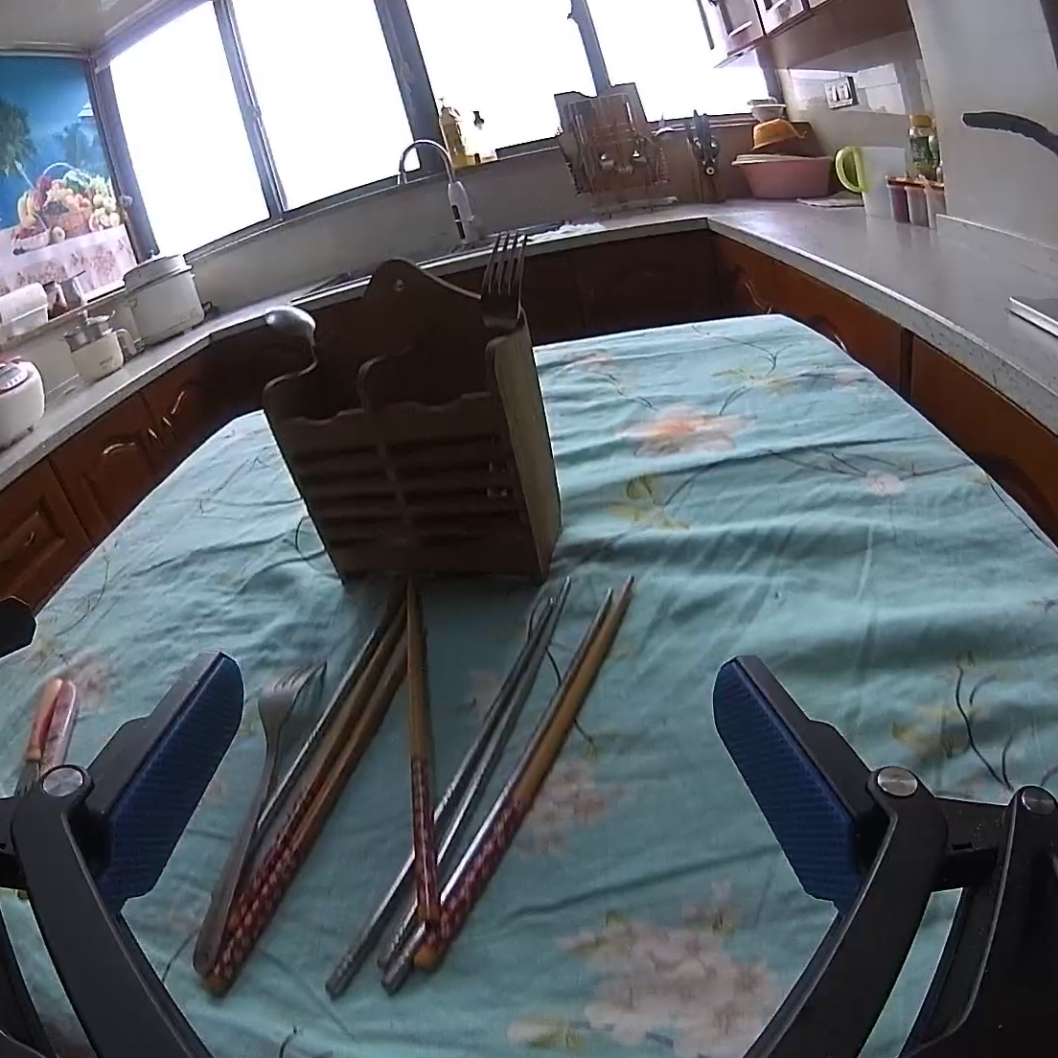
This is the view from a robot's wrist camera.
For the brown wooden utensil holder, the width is 15.4 cm.
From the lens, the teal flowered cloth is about 32.1 cm away.
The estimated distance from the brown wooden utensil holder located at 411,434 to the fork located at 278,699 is 15.8 cm.
